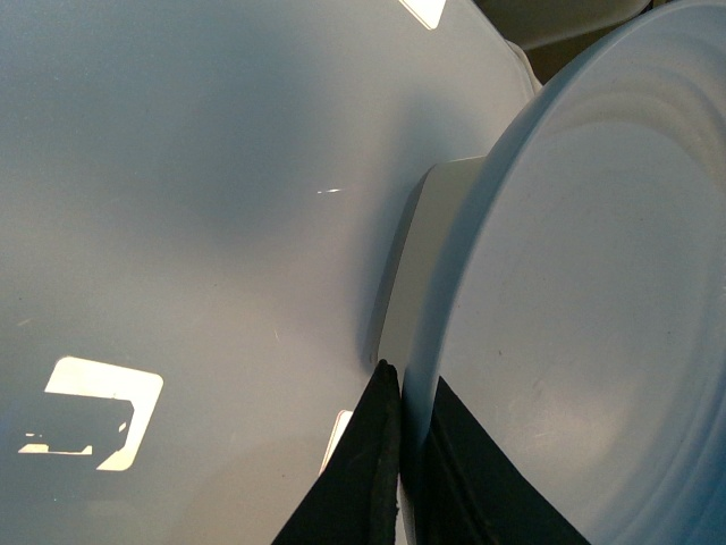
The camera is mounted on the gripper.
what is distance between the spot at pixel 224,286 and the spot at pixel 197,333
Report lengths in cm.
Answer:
About 4.1 cm.
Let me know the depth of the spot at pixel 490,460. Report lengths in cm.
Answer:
The camera is 7.2 cm from the spot at pixel 490,460.
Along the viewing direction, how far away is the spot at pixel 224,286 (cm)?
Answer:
Close to 35.6 cm.
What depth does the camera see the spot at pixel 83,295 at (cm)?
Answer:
29.7 cm, roughly.
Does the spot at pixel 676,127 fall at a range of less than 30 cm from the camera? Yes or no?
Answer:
Yes
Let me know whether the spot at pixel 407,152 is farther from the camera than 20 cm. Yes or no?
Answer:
Yes
